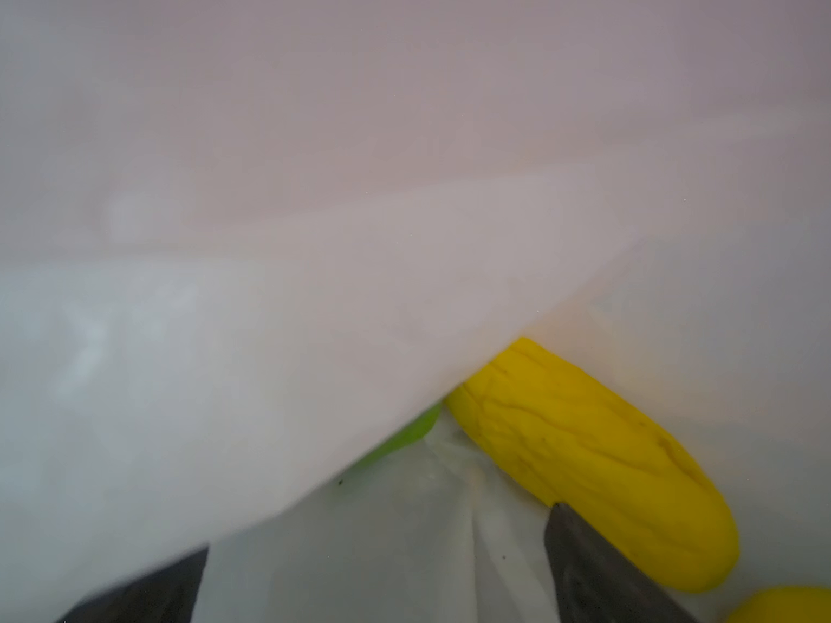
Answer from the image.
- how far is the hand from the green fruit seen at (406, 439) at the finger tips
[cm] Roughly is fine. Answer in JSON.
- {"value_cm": 8}
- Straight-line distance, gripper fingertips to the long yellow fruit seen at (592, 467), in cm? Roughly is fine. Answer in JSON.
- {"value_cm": 8}
